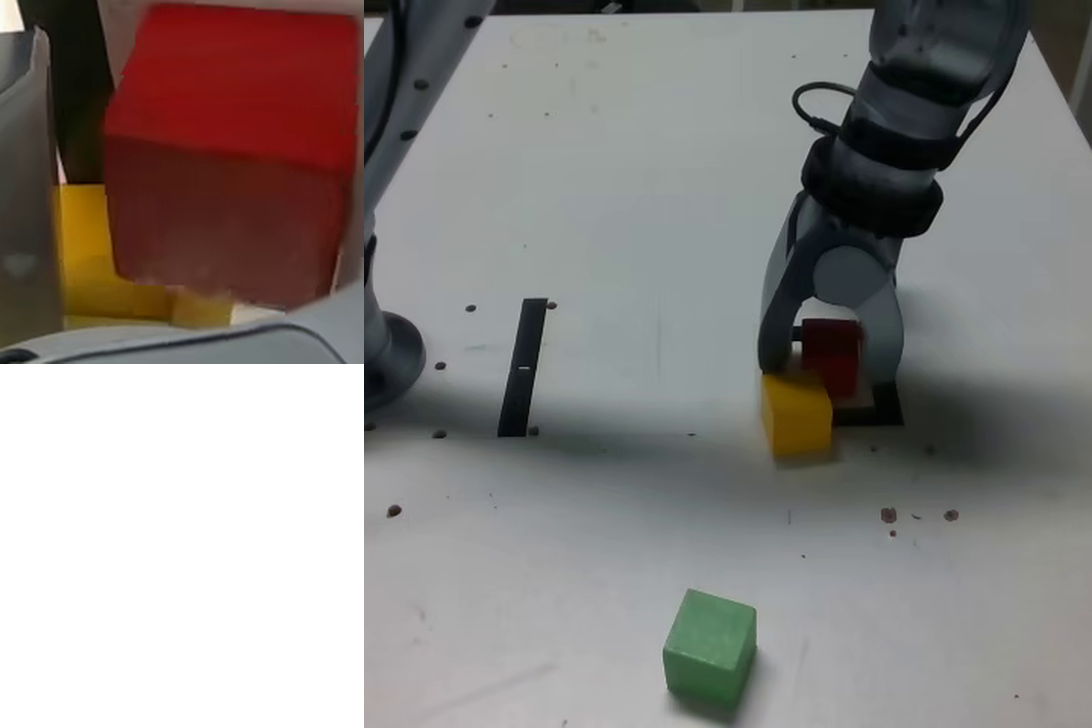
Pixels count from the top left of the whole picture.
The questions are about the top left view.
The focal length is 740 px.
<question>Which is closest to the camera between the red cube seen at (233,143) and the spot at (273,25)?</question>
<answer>The red cube seen at (233,143).</answer>
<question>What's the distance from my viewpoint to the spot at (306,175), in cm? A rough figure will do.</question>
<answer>12 cm.</answer>
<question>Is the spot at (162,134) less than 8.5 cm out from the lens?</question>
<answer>No.</answer>
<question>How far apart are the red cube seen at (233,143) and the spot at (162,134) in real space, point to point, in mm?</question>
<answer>11 mm.</answer>
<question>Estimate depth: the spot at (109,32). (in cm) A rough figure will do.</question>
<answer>15 cm.</answer>
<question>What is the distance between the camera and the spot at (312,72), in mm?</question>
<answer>132 mm.</answer>
